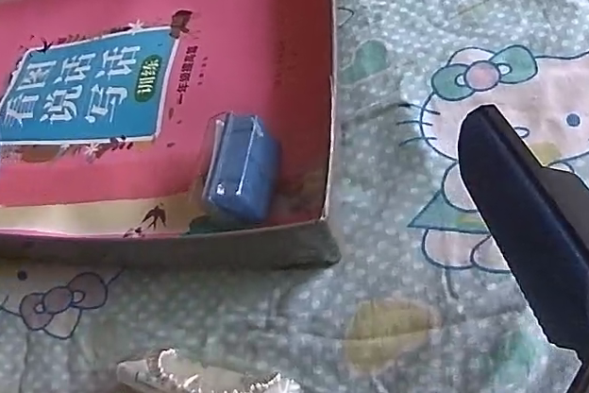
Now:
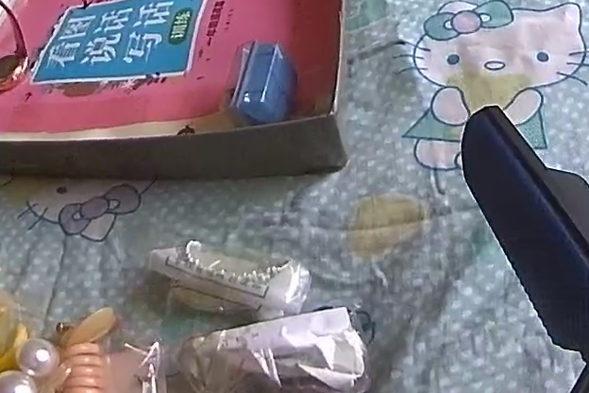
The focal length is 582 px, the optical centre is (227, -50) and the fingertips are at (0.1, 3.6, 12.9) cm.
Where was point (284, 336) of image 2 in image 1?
out of view
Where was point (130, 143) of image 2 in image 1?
[88, 239]
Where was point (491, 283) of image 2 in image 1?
out of view
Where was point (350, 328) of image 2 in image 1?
out of view
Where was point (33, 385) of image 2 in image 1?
out of view
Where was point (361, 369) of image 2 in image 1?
out of view
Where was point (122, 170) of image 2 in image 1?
[85, 256]
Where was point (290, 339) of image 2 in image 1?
out of view
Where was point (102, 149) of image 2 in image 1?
[59, 240]
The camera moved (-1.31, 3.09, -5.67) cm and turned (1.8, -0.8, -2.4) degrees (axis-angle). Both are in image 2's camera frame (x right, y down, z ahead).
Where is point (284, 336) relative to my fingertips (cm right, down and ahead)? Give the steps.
Same point in image 1: out of view, so can't triangulate
Depth ≈ 18.8 cm
Right of the camera ≈ 2.2 cm
Down from the camera ≈ 14.9 cm
Offset = (right, down, depth) − fingertips = (2.2, 14.9, 18.8) − (0.1, 3.6, 12.9) = (2.1, 11.3, 5.9) cm
Between the fingers? no
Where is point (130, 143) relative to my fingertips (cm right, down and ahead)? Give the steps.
Same point in image 1: (88, 239)
Lens distortion: too large to triangulate
Depth ≈ 26.4 cm
Right of the camera ≈ -4.6 cm
Down from the camera ≈ 9.2 cm
Offset = (right, down, depth) − fingertips = (-4.6, 9.2, 26.4) − (0.1, 3.6, 12.9) = (-4.7, 5.6, 13.5) cm
Between the fingers? no
